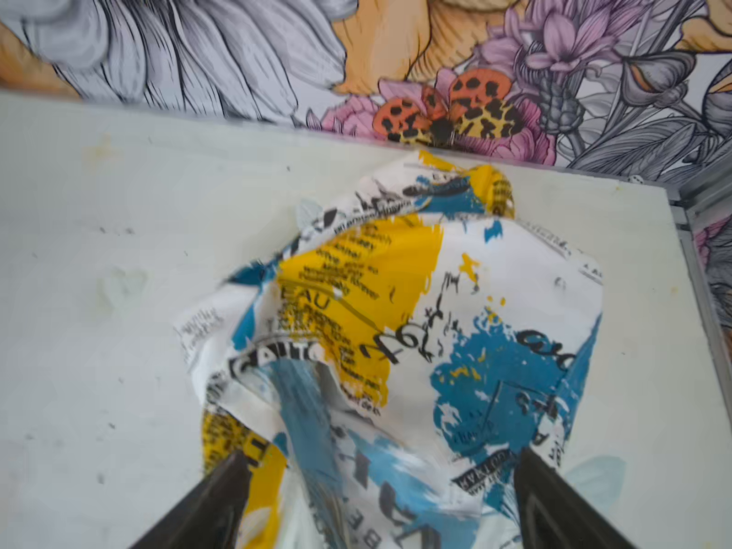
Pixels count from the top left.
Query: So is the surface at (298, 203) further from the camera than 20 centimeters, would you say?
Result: Yes.
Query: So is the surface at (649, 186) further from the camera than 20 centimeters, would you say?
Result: Yes.
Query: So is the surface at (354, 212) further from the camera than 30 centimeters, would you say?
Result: No.
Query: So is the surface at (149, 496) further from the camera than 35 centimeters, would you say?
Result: No.
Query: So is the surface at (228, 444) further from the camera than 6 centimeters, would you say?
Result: Yes.
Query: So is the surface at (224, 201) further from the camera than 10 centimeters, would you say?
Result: Yes.
